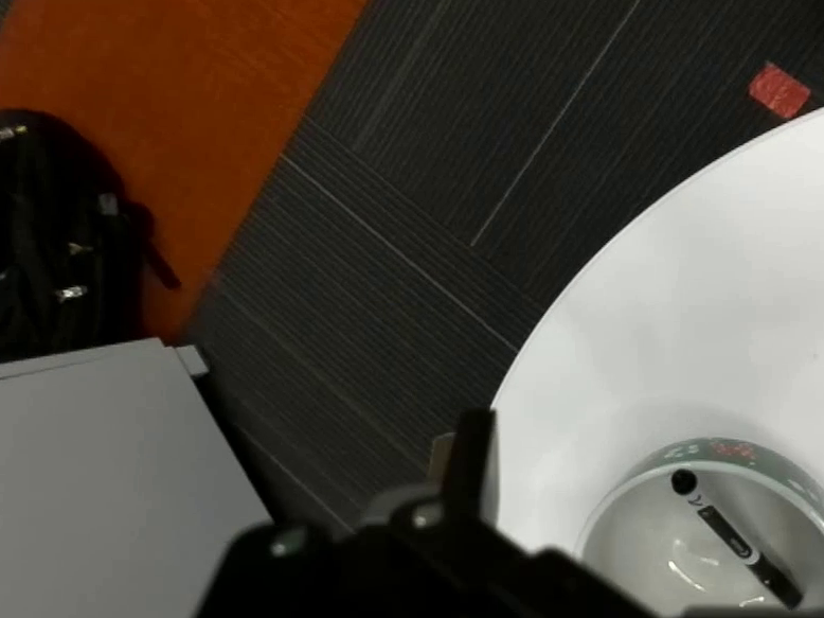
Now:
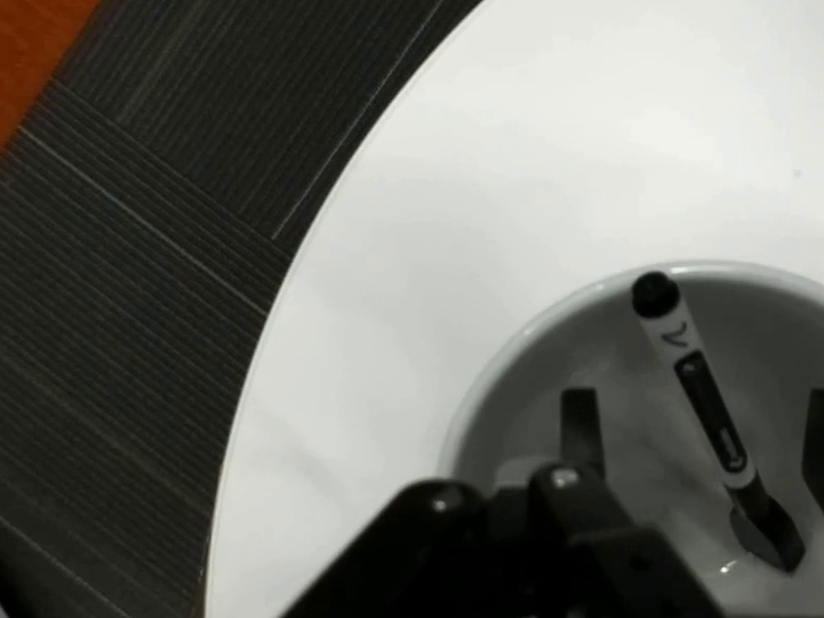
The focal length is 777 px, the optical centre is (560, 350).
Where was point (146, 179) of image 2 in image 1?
[374, 196]
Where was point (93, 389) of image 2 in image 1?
[336, 363]
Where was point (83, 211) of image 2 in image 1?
[328, 222]
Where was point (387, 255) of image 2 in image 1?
[555, 390]
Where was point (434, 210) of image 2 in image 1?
[584, 365]
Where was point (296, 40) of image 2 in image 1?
[491, 78]
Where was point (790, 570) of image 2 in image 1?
[792, 607]
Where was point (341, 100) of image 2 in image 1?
[527, 128]
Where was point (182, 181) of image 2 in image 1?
[401, 198]
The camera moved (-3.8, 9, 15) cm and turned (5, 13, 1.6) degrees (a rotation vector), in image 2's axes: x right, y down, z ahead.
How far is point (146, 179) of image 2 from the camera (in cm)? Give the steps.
Same point in image 1: (374, 196)
Lens distortion: small
Without the rotation = (374, 196) rotated by (-5, -13, -1.6) degrees = (174, 264)
Parallax in y = 264 - 179 = 85 px
Pixels from centre = 264 - 350 = -86 px
Depth = (focal length * move down - pixels from centre * move ahead) / parallax = (777 * 9 - (-86) * 15) / 85 = (6993 - (-1290)) / 85 = 8283 / 85 = 97.4 cm
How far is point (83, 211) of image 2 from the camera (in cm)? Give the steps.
Same point in image 1: (328, 222)
Lens distortion: small
Without the rotation = (328, 222) rotated by (-5, -13, -1.6) degrees = (119, 291)
Parallax in y = 291 - 211 = 80 px
Pixels from centre = 291 - 350 = -59 px
Depth = (focal length * move down - pixels from centre * move ahead) / parallax = (777 * 9 - (-59) * 15) / 80 = (6993 - (-885)) / 80 = 7878 / 80 = 98.5 cm
